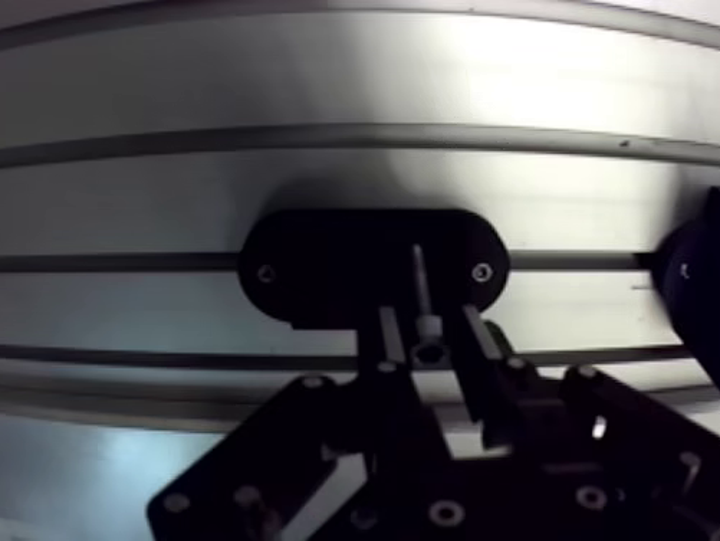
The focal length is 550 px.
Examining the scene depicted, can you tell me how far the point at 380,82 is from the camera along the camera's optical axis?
0.605 feet

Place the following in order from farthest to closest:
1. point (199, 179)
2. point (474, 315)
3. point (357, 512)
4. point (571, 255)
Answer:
point (571, 255), point (199, 179), point (474, 315), point (357, 512)

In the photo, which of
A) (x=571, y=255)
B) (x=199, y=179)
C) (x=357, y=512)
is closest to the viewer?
(x=357, y=512)

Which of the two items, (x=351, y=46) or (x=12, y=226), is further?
(x=12, y=226)

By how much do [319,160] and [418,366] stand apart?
0.082 m

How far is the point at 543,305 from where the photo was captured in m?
0.228

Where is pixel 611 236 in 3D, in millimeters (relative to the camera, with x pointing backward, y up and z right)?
(-212, 14, 105)

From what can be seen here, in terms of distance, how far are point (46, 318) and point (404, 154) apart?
177 millimetres

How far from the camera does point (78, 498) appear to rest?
272 mm

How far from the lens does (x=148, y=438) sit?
24.5 cm

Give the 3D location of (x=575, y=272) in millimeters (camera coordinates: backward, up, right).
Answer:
(-221, -1, 91)

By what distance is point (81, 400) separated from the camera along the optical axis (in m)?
0.246

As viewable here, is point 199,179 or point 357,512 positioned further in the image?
point 199,179

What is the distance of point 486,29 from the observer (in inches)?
6.92

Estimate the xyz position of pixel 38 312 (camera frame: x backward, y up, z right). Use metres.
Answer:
(-0.226, -0.020, -0.150)

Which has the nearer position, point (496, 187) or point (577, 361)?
point (496, 187)

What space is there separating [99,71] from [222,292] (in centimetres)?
10.2

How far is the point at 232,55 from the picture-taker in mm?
179

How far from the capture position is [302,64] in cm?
18.1

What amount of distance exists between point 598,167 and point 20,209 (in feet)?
0.781

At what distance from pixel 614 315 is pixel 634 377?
43 mm

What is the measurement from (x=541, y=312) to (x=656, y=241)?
0.199ft

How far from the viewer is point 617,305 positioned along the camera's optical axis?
8.97 inches
